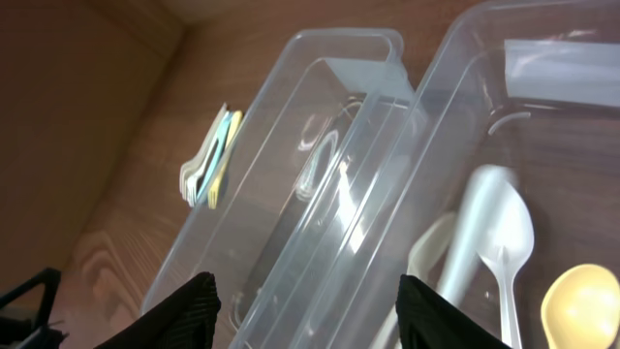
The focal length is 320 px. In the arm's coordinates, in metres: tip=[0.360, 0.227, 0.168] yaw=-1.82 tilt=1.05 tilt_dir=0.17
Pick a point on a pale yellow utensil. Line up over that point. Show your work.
Pale yellow utensil: at (579, 309)
Spot straight below the gripper: (451, 317)
Gap right in the picture ~ 0.073 m
Gap up in the picture ~ 0.002 m
Picture right, in the arm's axes = (cos(yaw), sin(yaw)) = (cos(-1.82), sin(-1.82)) = (-0.247, -0.969)
Picture up, in the arm's axes = (-sin(yaw), cos(yaw)) = (0.969, -0.247)
Move = gap right * picture right + gap up * picture up = 0.073 * (-0.247, -0.969) + 0.002 * (0.969, -0.247) = (-0.016, -0.071) m
Goal = tip + move = (0.360, 0.227) + (-0.016, -0.071) = (0.344, 0.156) m
Distance to move = sqrt((-0.016)**2 + (-0.071)**2) = 0.073 m
Lined up already (within 0.02 m)? 0.073 >= 0.02, so no
